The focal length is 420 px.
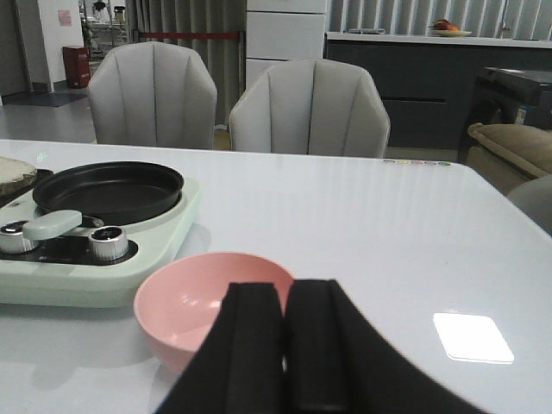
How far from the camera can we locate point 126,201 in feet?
1.681

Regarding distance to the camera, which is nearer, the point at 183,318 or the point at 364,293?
the point at 183,318

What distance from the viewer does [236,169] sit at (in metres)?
0.813

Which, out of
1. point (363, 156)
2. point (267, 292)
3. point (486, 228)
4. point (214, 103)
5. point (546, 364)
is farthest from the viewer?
point (214, 103)

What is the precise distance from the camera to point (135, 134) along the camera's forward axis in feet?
5.807

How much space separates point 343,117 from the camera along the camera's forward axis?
1.306m

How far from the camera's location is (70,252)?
391mm

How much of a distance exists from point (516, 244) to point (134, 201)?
1.623 ft

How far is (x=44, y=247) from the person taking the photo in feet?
1.297

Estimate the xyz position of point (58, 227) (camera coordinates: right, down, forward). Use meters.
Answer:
(-0.181, 0.025, 0.359)

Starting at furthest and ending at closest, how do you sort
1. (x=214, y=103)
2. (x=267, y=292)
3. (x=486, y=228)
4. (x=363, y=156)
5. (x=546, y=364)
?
(x=214, y=103)
(x=363, y=156)
(x=486, y=228)
(x=546, y=364)
(x=267, y=292)

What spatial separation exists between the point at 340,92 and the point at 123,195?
0.928 metres

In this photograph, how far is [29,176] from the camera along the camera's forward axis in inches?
21.09

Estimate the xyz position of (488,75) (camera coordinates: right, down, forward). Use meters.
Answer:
(1.018, -0.576, 2.029)

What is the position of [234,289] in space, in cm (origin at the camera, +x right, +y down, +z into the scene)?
(-1.0, 2.3, 10.6)

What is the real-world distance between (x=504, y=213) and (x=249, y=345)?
0.679 m

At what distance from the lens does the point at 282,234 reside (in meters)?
0.571

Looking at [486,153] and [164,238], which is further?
[486,153]

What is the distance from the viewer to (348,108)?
129.7 centimetres

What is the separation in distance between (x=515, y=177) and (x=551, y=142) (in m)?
0.150

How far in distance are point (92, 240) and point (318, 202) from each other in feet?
1.243

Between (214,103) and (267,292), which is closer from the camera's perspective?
(267,292)

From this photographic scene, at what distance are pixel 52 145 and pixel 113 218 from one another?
587mm
